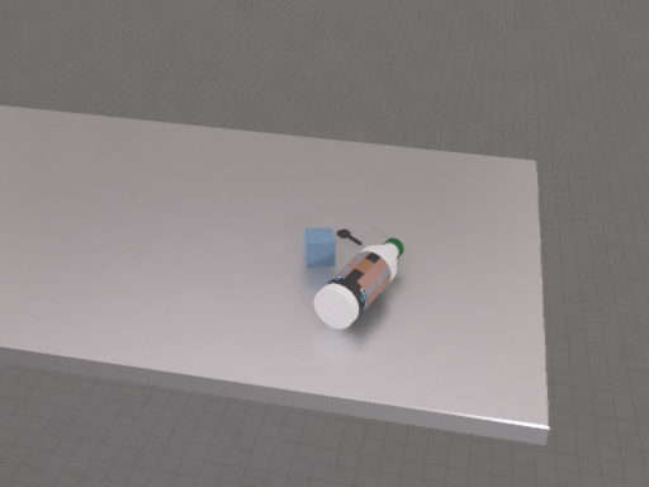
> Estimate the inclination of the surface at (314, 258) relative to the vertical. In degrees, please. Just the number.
0
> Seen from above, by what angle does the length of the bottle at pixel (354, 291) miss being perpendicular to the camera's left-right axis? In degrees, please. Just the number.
29
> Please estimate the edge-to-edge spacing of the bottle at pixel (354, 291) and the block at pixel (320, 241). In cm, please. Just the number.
4.0
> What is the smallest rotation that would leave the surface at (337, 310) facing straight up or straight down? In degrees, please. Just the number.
90
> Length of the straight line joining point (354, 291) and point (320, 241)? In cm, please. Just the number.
14.6
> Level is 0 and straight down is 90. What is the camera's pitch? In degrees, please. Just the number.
32
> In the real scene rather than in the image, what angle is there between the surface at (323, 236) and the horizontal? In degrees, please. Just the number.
2
